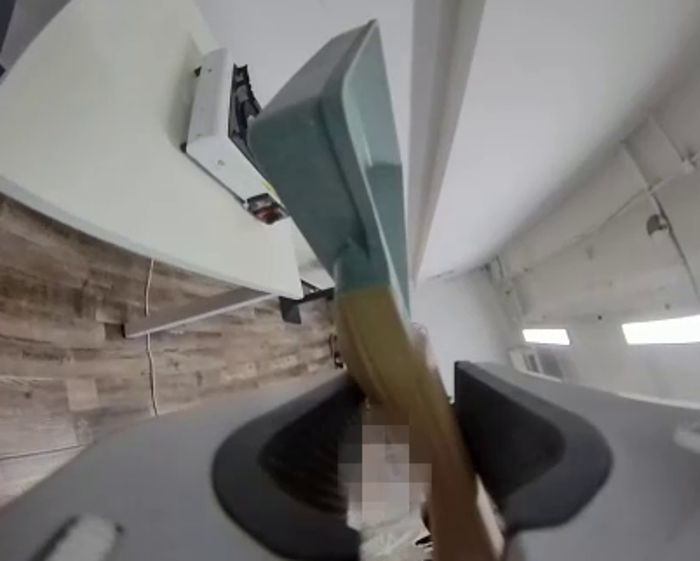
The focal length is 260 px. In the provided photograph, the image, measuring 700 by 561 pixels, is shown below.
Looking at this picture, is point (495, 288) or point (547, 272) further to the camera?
point (495, 288)

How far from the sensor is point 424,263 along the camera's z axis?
3.27 metres

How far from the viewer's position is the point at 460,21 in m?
0.56

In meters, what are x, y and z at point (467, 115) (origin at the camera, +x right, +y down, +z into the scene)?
(0.463, -0.674, 0.867)

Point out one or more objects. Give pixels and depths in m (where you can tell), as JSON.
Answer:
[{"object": "handle", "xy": [425, 443], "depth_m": 0.089}, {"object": "pan", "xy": [347, 147]}]

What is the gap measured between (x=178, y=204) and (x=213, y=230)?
3.48 inches

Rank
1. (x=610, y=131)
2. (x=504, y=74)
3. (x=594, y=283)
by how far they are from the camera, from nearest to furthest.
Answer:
(x=504, y=74) → (x=610, y=131) → (x=594, y=283)

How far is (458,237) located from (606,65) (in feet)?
6.82

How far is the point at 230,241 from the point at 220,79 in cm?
30.3

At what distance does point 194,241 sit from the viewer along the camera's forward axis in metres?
0.40

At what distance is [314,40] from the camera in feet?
2.06

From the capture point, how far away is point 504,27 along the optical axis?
478 millimetres

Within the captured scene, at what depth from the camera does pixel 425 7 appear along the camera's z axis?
0.54 m

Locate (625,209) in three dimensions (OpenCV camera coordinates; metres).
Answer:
(2.499, -0.574, 1.529)

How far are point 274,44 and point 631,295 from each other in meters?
3.59

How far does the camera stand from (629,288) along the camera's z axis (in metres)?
1.85

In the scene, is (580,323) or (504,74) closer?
(504,74)

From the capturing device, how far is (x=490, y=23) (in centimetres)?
47.1
